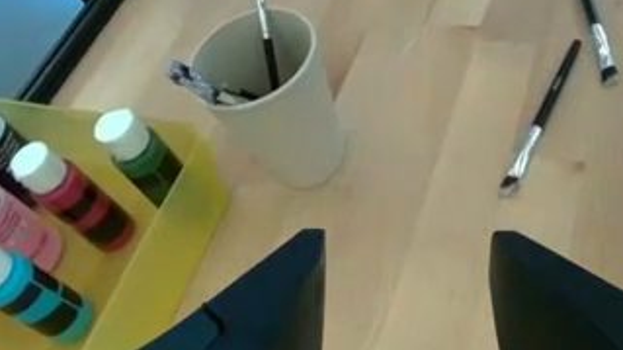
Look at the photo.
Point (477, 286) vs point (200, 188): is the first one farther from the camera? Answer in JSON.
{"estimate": false}
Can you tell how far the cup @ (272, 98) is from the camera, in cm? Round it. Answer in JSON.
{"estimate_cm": 36}
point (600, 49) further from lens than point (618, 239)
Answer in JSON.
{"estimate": true}
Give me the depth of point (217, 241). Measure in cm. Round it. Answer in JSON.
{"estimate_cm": 45}
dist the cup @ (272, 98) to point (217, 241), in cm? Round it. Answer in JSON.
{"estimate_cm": 14}
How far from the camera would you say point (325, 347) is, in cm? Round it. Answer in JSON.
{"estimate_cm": 38}
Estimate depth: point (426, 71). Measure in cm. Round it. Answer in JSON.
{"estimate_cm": 48}
